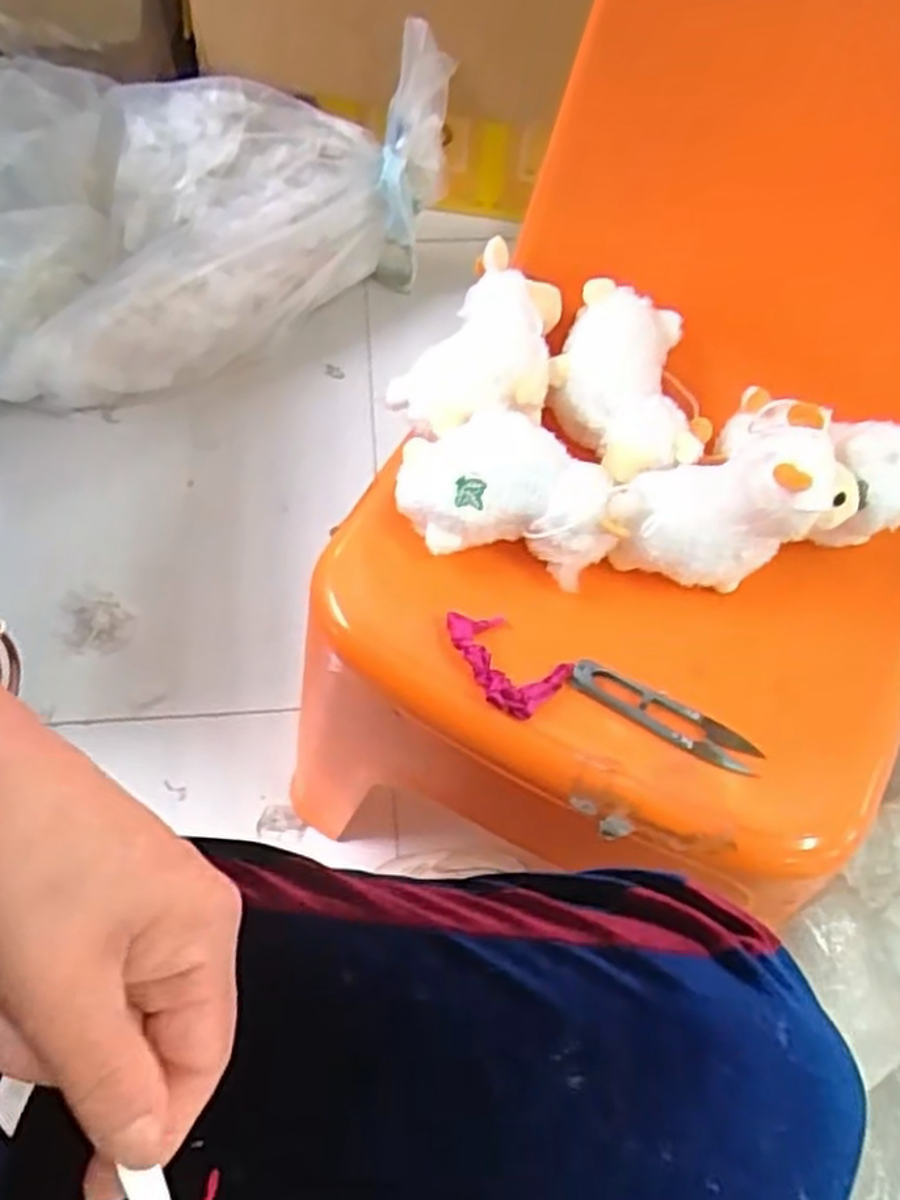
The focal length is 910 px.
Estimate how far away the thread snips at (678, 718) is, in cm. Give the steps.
Edge pixels: (572, 667), (760, 760)
Physical size ≈ 10.9 cm
Apparent size = √((760 - 572)² + (760 - 667)²) = 210 px
Depth = focal length · physical size / apparent size = 910 · 10.9 / 210 = 47.2 cm
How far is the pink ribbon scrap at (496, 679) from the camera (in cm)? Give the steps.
Edge pixels: (446, 615), (561, 689)
Physical size ≈ 7.1 cm
Apparent size = √((561 - 446)² + (689 - 615)²) = 137 px
Depth = focal length · physical size / apparent size = 910 · 7.1 / 137 = 47.2 cm
